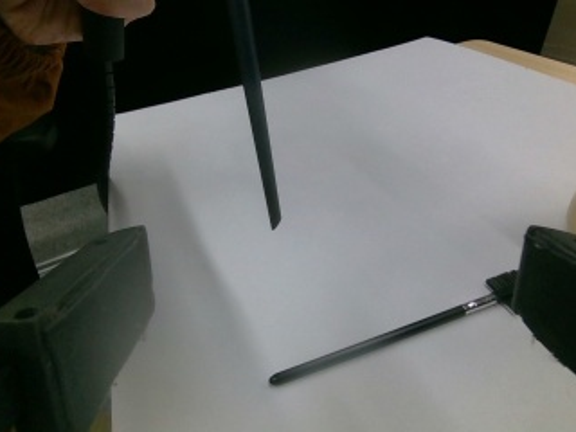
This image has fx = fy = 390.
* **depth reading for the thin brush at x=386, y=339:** 8.3 inches
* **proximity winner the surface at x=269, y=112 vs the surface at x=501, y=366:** the surface at x=501, y=366
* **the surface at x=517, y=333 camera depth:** 8.0 inches
